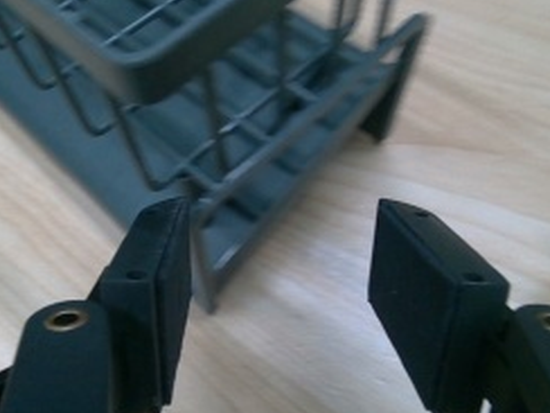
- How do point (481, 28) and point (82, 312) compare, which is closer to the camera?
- In the depth comparison of point (481, 28) and point (82, 312), the closer one is point (82, 312).
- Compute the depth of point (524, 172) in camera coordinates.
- Measured from the camera, point (524, 172) is 183 mm away.
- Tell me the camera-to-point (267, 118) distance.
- Point (267, 118) sits 151 mm from the camera.
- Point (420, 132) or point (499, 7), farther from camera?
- Of point (420, 132) and point (499, 7), the one with the larger depth is point (499, 7).
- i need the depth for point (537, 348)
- The range from the camera to point (537, 348) is 64 mm.
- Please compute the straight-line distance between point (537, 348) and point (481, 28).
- Point (537, 348) and point (481, 28) are 192 mm apart.
